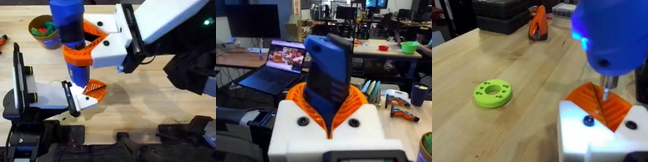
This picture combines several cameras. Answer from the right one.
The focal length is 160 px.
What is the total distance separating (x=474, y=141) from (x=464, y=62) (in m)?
0.312

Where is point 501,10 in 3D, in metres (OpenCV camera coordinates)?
(-0.156, -0.288, 0.687)

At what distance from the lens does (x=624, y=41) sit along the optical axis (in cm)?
8.1

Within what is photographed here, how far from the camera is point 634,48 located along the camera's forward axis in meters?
0.084

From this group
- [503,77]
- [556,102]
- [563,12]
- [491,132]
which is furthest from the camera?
[563,12]

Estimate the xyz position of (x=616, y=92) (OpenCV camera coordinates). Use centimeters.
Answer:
(21.0, 3.0, 43.5)

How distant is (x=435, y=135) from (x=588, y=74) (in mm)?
410

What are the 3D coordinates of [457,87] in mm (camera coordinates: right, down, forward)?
(-216, 17, 447)

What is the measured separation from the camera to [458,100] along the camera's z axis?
40.8cm

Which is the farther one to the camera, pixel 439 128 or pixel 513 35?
pixel 513 35

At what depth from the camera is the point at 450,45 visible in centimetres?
64.6

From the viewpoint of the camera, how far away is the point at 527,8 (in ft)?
2.805

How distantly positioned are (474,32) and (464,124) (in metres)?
0.516

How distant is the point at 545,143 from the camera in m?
0.314

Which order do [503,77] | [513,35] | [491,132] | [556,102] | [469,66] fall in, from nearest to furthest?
[491,132]
[556,102]
[503,77]
[469,66]
[513,35]

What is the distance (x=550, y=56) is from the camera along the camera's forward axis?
23.21 inches

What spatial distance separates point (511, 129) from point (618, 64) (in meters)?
0.290

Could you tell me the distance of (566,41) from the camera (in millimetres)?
698

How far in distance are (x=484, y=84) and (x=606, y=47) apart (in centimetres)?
38.4

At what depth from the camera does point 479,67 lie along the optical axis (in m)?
0.527

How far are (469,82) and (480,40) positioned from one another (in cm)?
27.9

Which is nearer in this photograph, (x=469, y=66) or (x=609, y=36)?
(x=609, y=36)

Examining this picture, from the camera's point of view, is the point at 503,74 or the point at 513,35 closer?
the point at 503,74
